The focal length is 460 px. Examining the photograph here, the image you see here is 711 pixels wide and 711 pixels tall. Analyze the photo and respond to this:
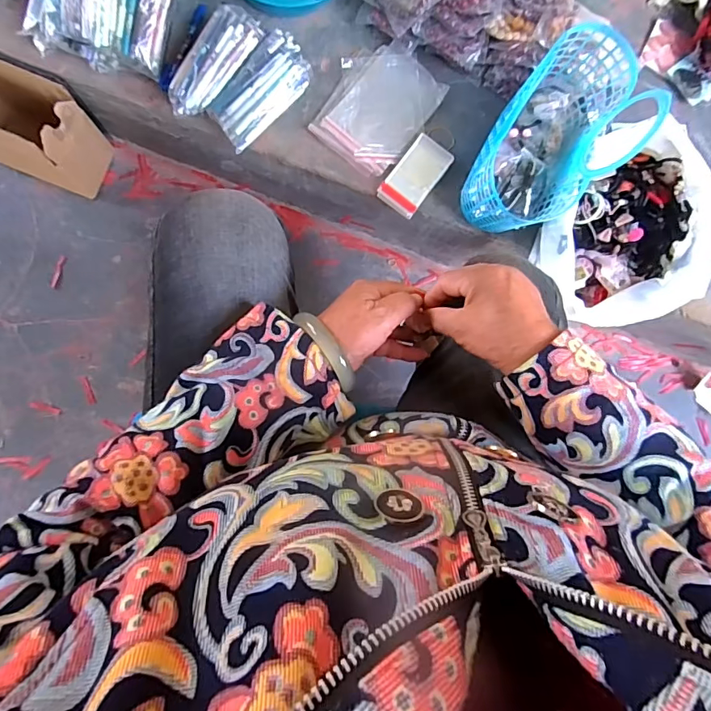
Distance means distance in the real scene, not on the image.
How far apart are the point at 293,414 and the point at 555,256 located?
1.527 feet

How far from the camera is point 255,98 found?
62.1 cm

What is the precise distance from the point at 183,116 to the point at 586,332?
2.700 ft

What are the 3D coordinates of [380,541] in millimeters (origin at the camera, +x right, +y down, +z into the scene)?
(11, 83, 219)

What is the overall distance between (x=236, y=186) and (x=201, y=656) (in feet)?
2.597

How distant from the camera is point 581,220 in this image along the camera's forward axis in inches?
26.58

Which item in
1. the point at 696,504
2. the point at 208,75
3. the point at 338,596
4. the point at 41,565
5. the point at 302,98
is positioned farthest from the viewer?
the point at 302,98

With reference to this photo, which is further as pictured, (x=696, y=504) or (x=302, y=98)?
(x=302, y=98)

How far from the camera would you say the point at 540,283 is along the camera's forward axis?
0.518 metres

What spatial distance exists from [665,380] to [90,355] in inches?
43.18

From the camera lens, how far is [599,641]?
147 millimetres

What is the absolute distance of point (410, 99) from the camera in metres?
0.688

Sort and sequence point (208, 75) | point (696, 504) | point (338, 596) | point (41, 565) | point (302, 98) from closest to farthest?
point (338, 596)
point (41, 565)
point (696, 504)
point (208, 75)
point (302, 98)

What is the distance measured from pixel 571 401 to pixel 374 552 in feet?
0.591

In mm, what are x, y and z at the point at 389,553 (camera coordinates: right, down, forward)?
(15, 87, 215)

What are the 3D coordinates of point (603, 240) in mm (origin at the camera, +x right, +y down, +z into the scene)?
(367, -174, 673)

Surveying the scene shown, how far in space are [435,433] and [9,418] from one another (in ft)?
2.552

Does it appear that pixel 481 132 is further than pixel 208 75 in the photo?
Yes

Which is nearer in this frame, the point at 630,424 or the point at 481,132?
the point at 630,424

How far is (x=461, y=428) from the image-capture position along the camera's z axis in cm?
36.3

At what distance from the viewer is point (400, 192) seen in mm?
682

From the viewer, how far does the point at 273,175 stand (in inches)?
28.77

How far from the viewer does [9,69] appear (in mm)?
635
